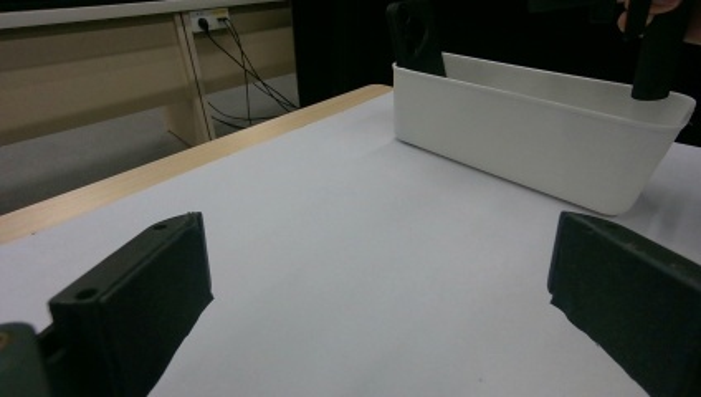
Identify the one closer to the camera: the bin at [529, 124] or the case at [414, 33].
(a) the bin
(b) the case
(a)
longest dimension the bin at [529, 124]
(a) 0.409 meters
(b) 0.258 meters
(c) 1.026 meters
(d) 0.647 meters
(b)
